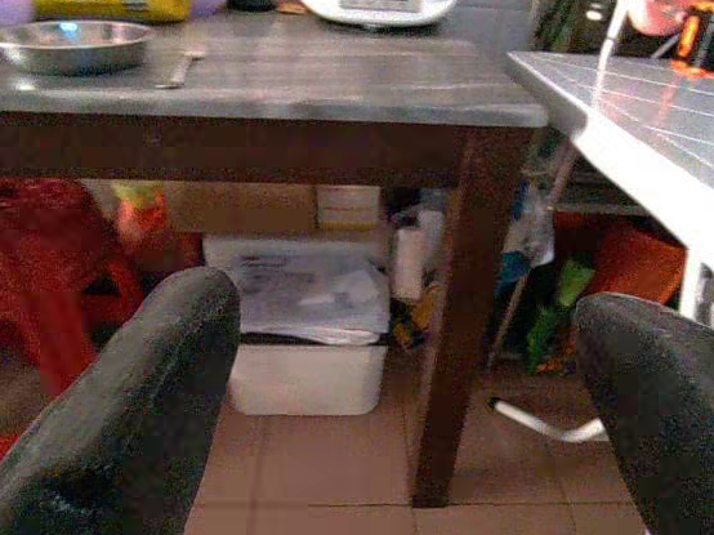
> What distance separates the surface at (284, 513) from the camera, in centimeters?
88.8 centimeters
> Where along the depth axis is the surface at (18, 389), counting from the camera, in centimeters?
106.6 centimeters
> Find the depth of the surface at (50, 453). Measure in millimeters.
58 millimeters
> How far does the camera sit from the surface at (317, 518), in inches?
34.7 inches
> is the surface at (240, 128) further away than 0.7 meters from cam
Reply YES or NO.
NO
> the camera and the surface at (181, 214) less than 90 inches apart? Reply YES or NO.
YES
